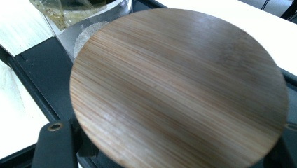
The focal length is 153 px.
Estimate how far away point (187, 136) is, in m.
0.055
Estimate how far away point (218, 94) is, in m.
0.063
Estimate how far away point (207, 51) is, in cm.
7.4
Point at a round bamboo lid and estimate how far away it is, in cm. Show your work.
Pixel: (178, 88)
Edge pixels: (70, 88), (285, 88)
Apparent span = 285 - 70 = 215 px
Actual span ≈ 9.2 cm
Distance from the camera = focal length · actual span / apparent span = 153 · 9.2 / 215 = 6.5 cm
